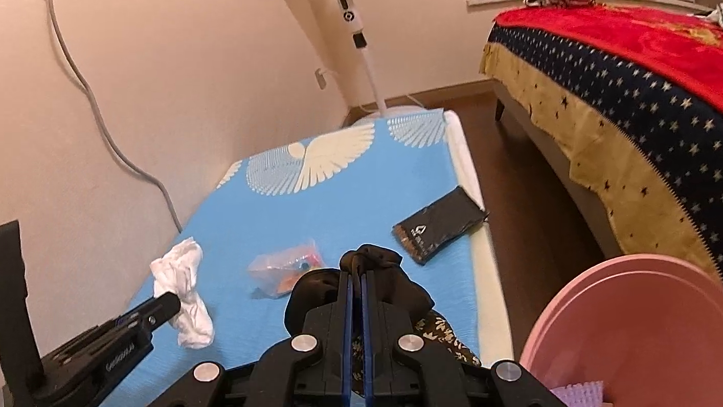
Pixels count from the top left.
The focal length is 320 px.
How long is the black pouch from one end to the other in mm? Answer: 83mm.
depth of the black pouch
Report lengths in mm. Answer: 296mm.
